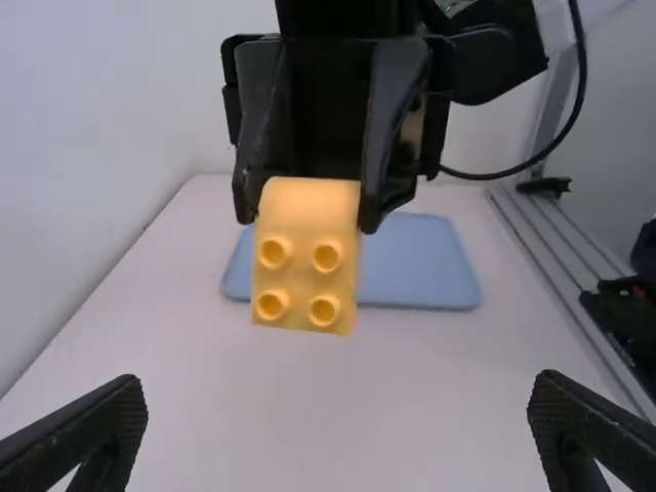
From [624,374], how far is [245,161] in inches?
20.38

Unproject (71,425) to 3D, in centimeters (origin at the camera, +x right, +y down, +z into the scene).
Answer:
(-4.6, 3.1, 6.9)

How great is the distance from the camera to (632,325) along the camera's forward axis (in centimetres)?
46.5

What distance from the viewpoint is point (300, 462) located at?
37.2cm

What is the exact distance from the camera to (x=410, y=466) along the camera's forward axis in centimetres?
37.2

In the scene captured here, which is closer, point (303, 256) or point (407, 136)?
point (303, 256)

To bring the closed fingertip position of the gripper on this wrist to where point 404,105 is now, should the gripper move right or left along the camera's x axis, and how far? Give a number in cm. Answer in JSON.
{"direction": "right", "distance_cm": 2.1}

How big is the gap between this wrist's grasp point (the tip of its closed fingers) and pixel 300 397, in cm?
36.3

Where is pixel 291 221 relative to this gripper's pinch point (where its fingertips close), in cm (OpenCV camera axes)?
(-1.4, -4.3, 2.1)

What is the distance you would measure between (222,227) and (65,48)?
13.51 inches

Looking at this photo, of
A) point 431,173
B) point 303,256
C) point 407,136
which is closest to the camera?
point 303,256

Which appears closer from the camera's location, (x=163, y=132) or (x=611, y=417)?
(x=611, y=417)

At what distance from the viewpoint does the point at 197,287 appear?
58.5 cm

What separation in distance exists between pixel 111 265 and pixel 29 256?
17.4cm

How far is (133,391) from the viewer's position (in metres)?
0.09

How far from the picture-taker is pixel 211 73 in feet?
2.67

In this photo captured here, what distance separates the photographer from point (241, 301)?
1.846ft

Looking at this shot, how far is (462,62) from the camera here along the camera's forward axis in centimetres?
22.5

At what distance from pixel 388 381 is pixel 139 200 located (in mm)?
557

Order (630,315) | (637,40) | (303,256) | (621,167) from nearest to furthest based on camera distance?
(303,256) → (630,315) → (637,40) → (621,167)

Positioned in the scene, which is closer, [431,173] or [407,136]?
[407,136]

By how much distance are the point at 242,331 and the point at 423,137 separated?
397 mm

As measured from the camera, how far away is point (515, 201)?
845 mm

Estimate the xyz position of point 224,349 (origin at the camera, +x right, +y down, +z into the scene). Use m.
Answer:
(-0.137, 0.121, 0.488)

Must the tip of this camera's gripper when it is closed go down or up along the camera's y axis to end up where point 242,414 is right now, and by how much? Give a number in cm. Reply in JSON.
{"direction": "down", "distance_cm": 13.6}

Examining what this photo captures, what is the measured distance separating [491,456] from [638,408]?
0.18m

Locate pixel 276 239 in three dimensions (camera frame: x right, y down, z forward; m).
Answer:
(-0.017, -0.003, 0.114)
